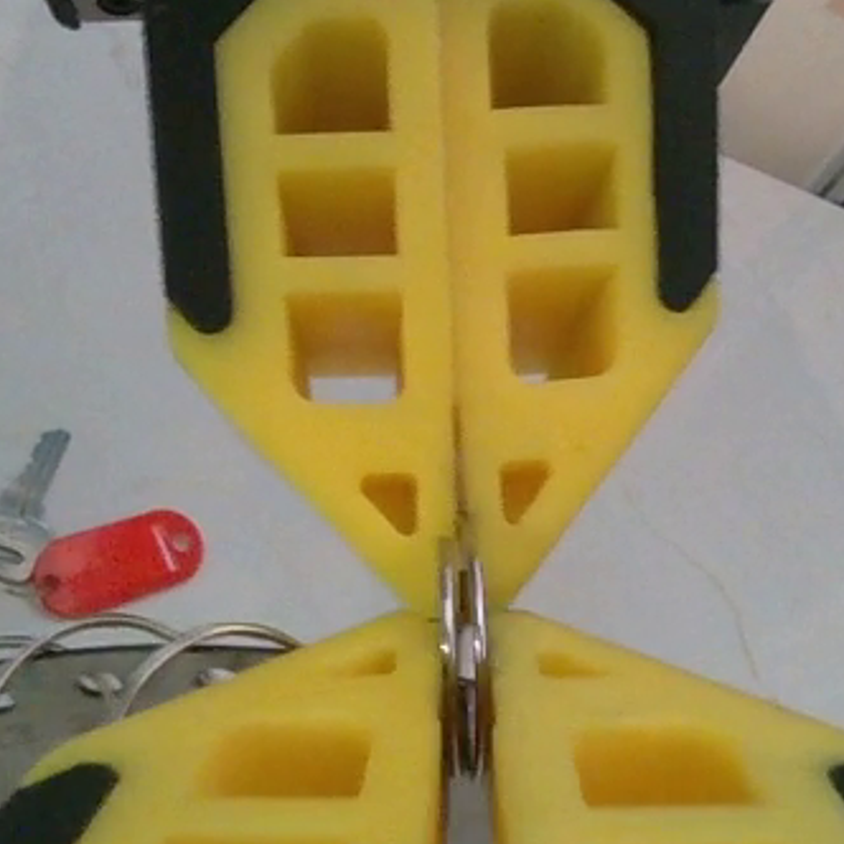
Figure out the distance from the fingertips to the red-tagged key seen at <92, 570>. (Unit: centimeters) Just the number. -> 19.7
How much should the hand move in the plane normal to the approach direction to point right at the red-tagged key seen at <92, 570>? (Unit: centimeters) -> 9.7 to the left / 11.0 down
